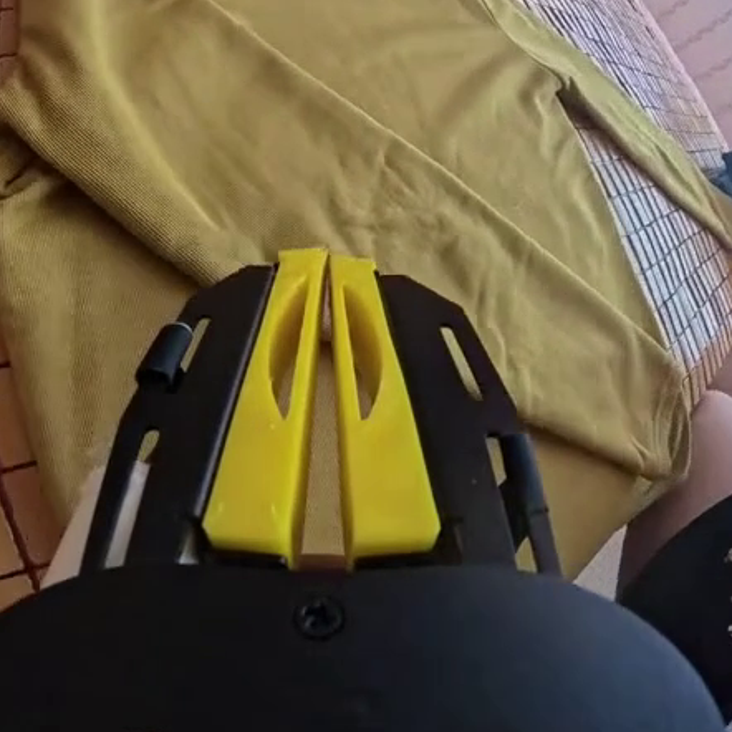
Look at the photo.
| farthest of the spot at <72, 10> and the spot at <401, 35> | The spot at <401, 35> |
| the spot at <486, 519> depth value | 7.0 cm |
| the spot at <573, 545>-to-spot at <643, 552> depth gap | 10.9 cm |
